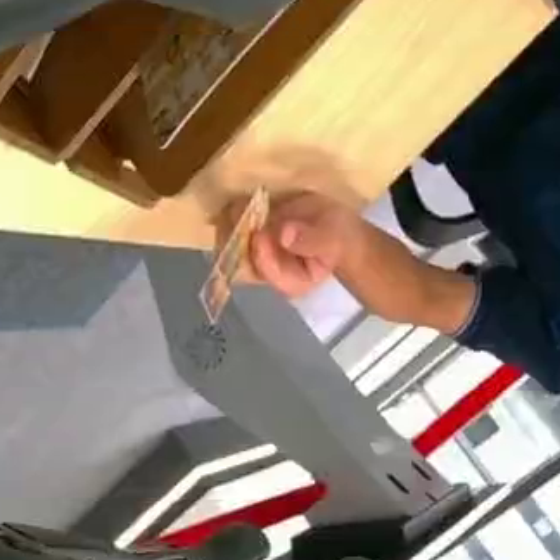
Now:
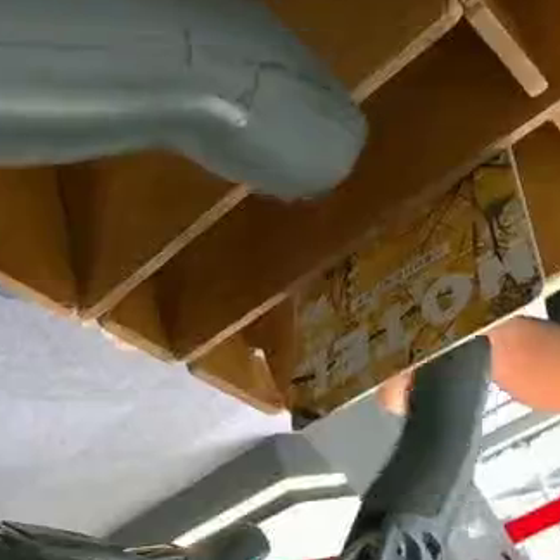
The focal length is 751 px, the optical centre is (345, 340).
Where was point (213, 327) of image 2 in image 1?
[85, 117]
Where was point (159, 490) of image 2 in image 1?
[75, 509]
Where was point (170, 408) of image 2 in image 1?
[69, 420]
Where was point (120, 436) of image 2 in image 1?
[22, 460]
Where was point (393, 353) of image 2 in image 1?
[221, 61]
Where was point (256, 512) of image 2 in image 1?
[179, 508]
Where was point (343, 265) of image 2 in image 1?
[177, 34]
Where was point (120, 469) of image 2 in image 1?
[29, 495]
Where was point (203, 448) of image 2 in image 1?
[111, 456]
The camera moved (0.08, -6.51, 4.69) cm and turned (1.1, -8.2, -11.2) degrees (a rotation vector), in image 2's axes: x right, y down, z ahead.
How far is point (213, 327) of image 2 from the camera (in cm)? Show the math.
In image 1: (85, 117)
Lens distortion: small
With the camera's turn undone = (85, 117) rotated by (-1.1, 8.2, 11.2) degrees = (245, 106)
Shift in y = 106 − 327 = -221 px
Pixels from centre = 106 − 340 = -234 px
Depth = (focal length × move down − pixels from centre × move ahead) / shift = (751 × (-6.51) − (-234) × 4.69) / (-221) = (-4889.01 − (-1097.46)) / (-221) = -3791.55 / (-221) = 17.2 cm
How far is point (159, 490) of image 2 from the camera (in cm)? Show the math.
In image 1: (75, 509)
Lens distortion: small
With the camera's turn undone = (75, 509) rotated by (-1.1, 8.2, 11.2) degrees = (162, 473)
Shift in y = 473 − 490 = -17 px
Pixels from centre = 473 − 340 = 133 px
Depth = (focal length × move down − pixels from centre × move ahead) / shift = (751 × (-6.51) − 133 × 4.69) / (-17) = (-4889.01 − 623.77) / (-17) = -5512.78 / (-17) = 324.3 cm
